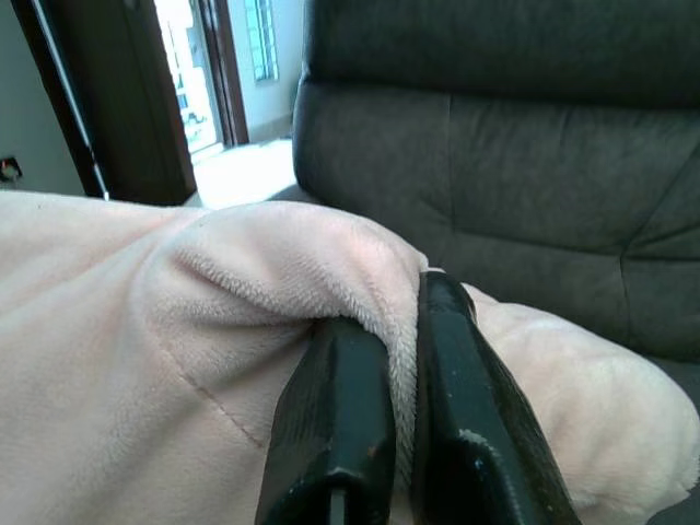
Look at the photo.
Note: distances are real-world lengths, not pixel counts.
(1) Report the point-to-point distance between the spot at pixel 428,203 and the spot at pixel 98,365. Round it.
Solution: roughly 23 in
(2) What is the depth value of the spot at pixel 428,203? Round it.
Solution: The spot at pixel 428,203 sits about 25 in away.
(3) how far is the spot at pixel 174,286 from the spot at pixel 509,241 in real life
Round it.
Solution: I get 23 in.
(4) What's the distance between the spot at pixel 209,243 and the spot at pixel 528,186? Round it.
Solution: Estimated: 23 in.
